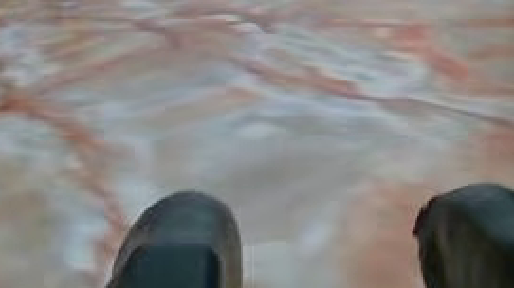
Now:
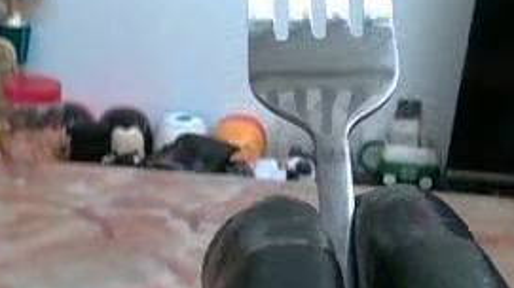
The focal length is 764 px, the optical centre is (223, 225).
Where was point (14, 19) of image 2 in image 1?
out of view
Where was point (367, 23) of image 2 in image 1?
moved
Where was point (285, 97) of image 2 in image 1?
moved
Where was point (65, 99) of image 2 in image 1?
out of view
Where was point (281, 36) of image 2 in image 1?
moved
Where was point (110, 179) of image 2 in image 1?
out of view
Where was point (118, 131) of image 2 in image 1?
out of view
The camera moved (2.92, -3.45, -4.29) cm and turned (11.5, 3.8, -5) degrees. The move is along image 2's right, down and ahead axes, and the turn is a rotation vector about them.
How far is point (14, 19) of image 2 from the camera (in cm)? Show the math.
Same point in image 1: out of view, so can't triangulate
Depth by eye ≈ 138.0 cm
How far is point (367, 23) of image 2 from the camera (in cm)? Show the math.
Same point in image 1: it moved, so can't triangulate
Depth by eye ≈ 12.0 cm
